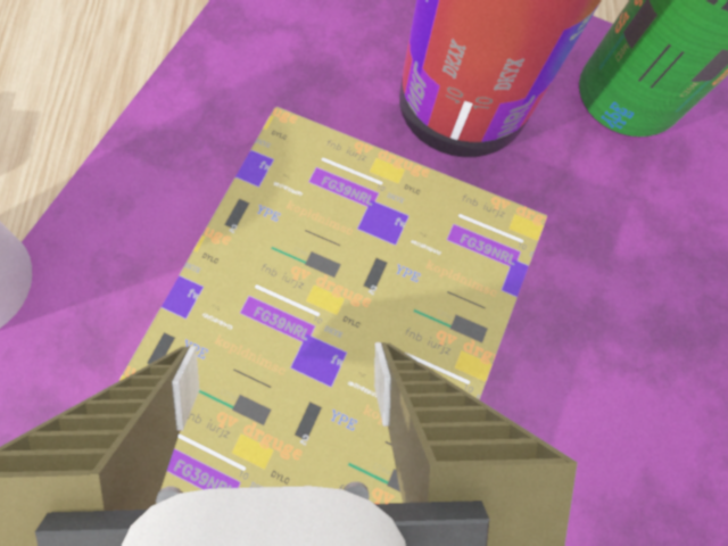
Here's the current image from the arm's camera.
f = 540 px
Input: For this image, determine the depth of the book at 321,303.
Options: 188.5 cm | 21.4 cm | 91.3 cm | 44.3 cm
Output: 21.4 cm
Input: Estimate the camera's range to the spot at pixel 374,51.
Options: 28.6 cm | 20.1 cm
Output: 28.6 cm
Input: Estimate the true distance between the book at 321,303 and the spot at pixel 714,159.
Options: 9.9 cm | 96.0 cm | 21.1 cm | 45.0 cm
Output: 21.1 cm
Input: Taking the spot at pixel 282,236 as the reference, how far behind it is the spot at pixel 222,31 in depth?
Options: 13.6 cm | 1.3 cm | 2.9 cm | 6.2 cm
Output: 6.2 cm
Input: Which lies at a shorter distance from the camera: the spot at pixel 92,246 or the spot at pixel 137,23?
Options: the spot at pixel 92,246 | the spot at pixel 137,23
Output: the spot at pixel 92,246
